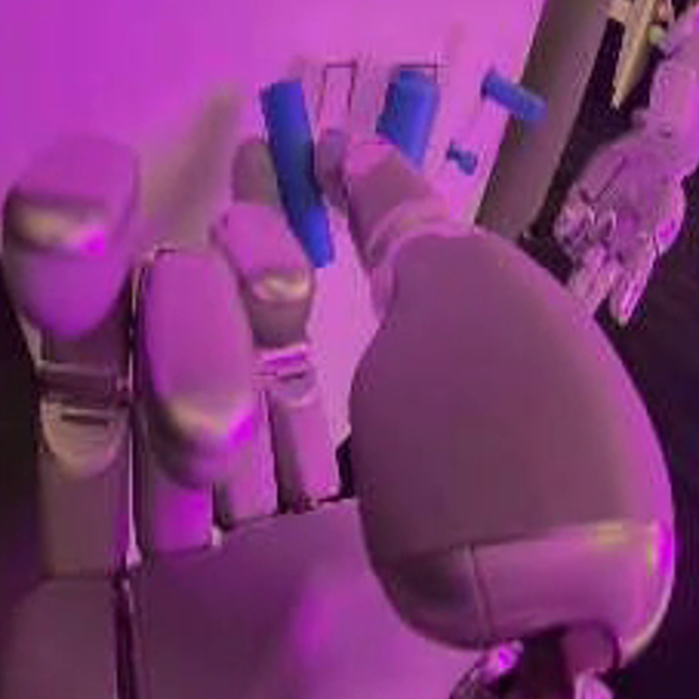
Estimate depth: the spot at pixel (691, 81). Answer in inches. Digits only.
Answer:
9.7
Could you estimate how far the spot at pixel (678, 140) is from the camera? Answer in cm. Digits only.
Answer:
26.2
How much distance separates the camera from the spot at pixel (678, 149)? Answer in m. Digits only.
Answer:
0.264
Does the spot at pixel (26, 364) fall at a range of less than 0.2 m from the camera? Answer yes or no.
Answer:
yes
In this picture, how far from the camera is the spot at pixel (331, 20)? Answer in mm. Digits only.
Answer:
145
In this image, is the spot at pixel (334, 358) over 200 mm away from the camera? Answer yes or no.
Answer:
yes
